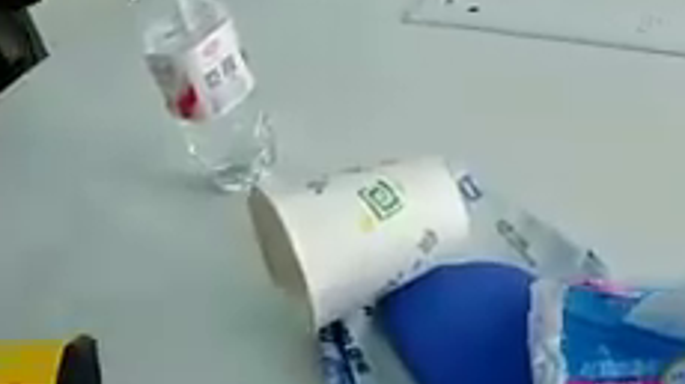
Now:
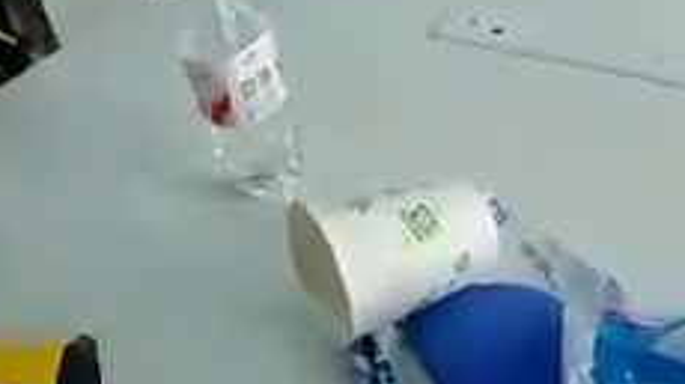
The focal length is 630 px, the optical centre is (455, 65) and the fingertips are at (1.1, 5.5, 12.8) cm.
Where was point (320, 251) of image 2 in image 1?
[278, 235]
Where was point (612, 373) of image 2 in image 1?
[585, 349]
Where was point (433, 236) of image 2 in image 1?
[394, 214]
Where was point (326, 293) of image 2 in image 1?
[287, 279]
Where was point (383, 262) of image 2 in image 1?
[344, 243]
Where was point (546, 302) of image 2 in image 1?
[519, 278]
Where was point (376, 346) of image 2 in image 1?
[346, 333]
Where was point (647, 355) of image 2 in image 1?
[624, 328]
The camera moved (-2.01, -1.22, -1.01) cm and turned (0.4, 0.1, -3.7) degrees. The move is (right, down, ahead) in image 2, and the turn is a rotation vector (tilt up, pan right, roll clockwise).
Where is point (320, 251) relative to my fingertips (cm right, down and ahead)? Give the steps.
Match in image 1: (278, 235)
Lens distortion: small
Without the rotation = (278, 235) rotated by (-0.4, -0.1, 3.7) degrees = (266, 228)
Parallax in x = 266 - 320 = -54 px
Pixels from centre = 266 - 455 = -189 px
Depth = (focal length * move right - pixels from centre * move ahead) / parallax = (630 * (-2.01) - (-189) * (-1.01)) / (-54) = (-1266.3 - 190.89) / (-54) = -1457.19 / (-54) = 27.0 cm
Right of the camera ~ -6.1 cm
Down from the camera ~ 8.4 cm
From the fingertips = (right, down, depth) - fingertips = (-6.1, 8.4, 27.0) - (1.1, 5.5, 12.8) = (-7.2, 2.9, 14.2) cm
Between the fingers? no
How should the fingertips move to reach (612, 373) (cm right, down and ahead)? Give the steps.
Match in image 1: (585, 349)
Lens distortion: too large to triangulate
Depth ~ 20.8 cm
Right of the camera ~ 5.8 cm
Down from the camera ~ 11.4 cm
From the fingertips = (right, down, depth) - fingertips = (5.8, 11.4, 20.8) - (1.1, 5.5, 12.8) = (4.7, 5.9, 8.0) cm
Between the fingers? no
